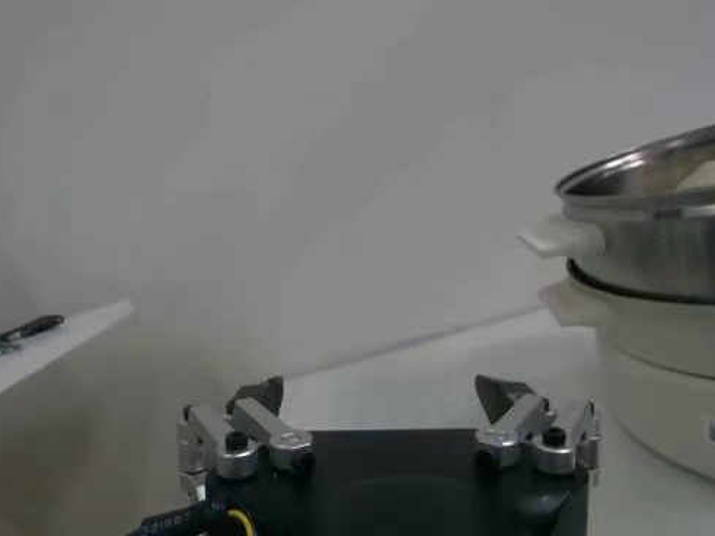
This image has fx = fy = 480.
Determine whether the steamer located at [701, 248] is positioned at a distance of less than 10 cm from the camera. Return a boolean. False
Determine whether the surface at [599, 274] is positioned at a distance of less than 80 cm from the camera. Return a boolean. True
Determine whether the surface at [401, 160] is positioned at a distance of less than 30 cm from the camera. Return a boolean. False
Determine whether the surface at [201, 139] is positioned at a distance of less than 100 cm from the camera. Return a boolean. True
Determine whether the surface at [682, 366] is positioned at a distance of less than 50 cm from the camera. Return a boolean. True
